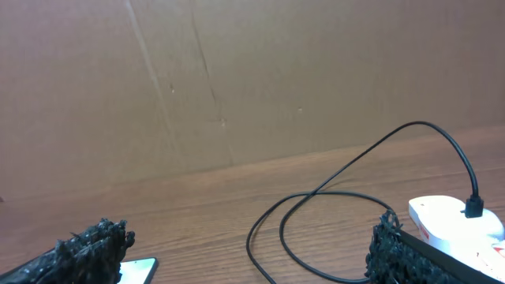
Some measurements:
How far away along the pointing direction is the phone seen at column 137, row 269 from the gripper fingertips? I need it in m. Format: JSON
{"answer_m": 0.20}
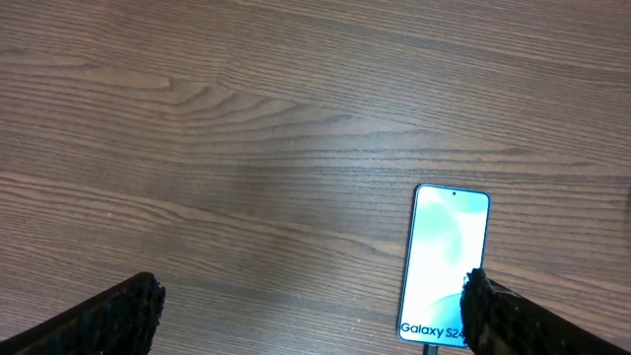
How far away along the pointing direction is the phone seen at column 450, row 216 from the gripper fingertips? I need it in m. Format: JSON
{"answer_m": 0.20}
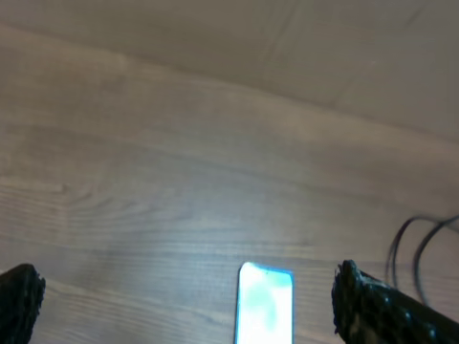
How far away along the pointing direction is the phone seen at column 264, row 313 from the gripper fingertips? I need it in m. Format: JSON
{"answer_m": 0.21}
